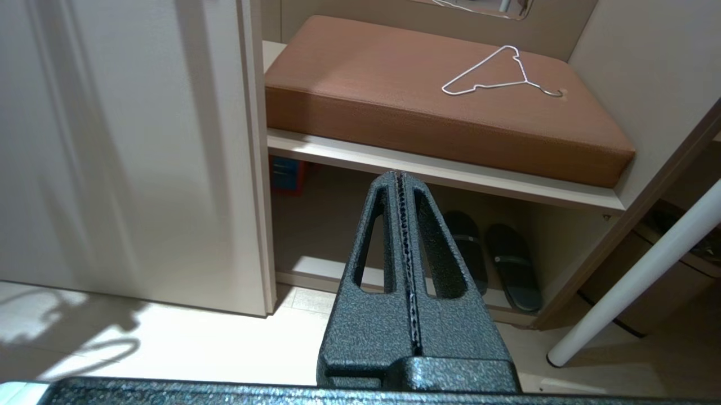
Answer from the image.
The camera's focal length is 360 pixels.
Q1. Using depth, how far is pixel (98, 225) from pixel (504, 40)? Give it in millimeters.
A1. ~1039 millimeters

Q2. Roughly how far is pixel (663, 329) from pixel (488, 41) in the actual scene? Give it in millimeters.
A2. ~942 millimeters

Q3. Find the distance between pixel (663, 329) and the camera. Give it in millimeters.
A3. ~1009 millimeters

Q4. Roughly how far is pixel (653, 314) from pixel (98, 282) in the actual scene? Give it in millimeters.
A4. ~1367 millimeters

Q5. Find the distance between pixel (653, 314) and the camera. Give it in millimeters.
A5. ~928 millimeters

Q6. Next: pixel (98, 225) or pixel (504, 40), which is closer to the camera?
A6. pixel (98, 225)

